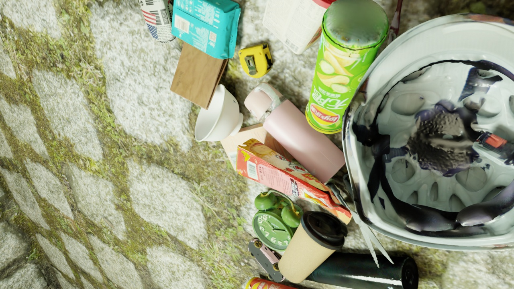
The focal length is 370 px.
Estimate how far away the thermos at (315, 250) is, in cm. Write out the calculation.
Edges: (331, 214), (295, 283)
Actual size parallel to the image plane ≈ 15.0 cm
Size in pixels = √((331 − 295)² + (283 − 214)²) = 78 px
Depth = focal length × actual size / size in pixels = 370 × 15.0 / 78 = 71.2 cm
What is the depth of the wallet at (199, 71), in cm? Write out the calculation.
Edges: (205, 53), (187, 99)
Actual size parallel to the image plane ≈ 9.6 cm
Size in pixels = √((205 − 187)² + (99 − 53)²) = 49 px
Depth = focal length × actual size / size in pixels = 370 × 9.6 / 49 = 72.5 cm
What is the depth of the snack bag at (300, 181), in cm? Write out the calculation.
Edges: (237, 155), (350, 213)
Actual size parallel to the image plane ≈ 21.6 cm
Size in pixels = √((350 − 237)² + (213 − 155)²) = 127 px
Depth = focal length × actual size / size in pixels = 370 × 21.6 / 127 = 62.9 cm
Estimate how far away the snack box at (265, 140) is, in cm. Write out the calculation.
Edges: (232, 167), (292, 156)
Actual size parallel to the image plane ≈ 12.2 cm
Size in pixels = √((292 − 232)² + (167 − 156)²) = 61 px
Depth = focal length × actual size / size in pixels = 370 × 12.2 / 61 = 74.0 cm
